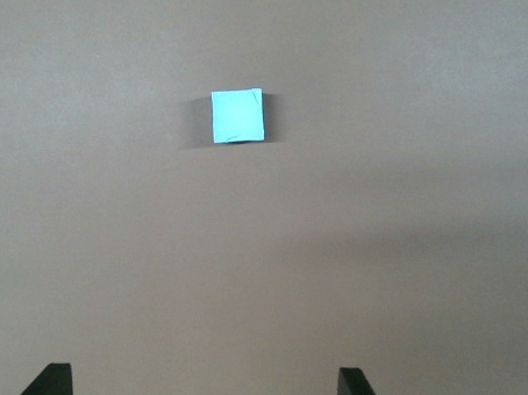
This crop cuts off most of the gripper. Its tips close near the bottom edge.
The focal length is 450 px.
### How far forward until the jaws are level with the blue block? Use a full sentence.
Along the tool axis, the blue block sits beyond the tool tip by 15.3 inches.

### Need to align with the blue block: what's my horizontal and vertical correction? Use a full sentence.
For the TCP to aim directly at the blue block, the required in-plane correction is 0.5 inches right and 6.5 inches up.

